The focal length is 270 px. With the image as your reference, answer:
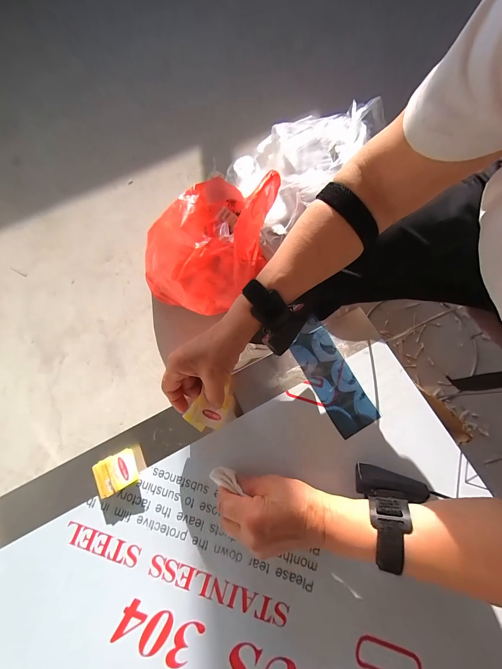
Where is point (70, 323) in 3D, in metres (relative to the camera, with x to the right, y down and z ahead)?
(-0.611, -0.039, 0.905)

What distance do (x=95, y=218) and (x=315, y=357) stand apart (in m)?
0.978

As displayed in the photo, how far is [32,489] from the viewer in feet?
1.120

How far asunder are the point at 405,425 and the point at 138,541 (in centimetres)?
36.6

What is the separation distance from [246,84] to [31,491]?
1.042 meters

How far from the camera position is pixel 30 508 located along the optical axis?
1.096ft

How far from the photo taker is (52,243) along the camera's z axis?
96.3 cm

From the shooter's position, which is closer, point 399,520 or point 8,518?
point 399,520

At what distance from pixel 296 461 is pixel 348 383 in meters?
0.125

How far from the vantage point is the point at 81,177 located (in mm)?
1122

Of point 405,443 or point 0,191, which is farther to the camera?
point 0,191

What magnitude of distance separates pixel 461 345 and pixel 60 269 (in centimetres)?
135.6

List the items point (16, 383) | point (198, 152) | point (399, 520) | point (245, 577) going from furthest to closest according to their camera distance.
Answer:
1. point (198, 152)
2. point (16, 383)
3. point (245, 577)
4. point (399, 520)

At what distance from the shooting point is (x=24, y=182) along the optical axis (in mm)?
1090

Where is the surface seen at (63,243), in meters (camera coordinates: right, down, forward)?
(-0.672, -0.327, 0.958)

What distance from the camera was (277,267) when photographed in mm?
287

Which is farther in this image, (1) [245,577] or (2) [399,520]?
(1) [245,577]

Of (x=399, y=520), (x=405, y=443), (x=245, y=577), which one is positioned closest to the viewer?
(x=399, y=520)

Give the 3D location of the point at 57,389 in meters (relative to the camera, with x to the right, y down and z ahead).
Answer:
(-0.604, 0.172, 0.836)

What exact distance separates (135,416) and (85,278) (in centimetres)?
50.2

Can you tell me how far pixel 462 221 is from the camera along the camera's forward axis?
0.337 meters

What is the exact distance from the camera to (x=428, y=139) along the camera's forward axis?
195mm

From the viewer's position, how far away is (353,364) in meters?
0.379
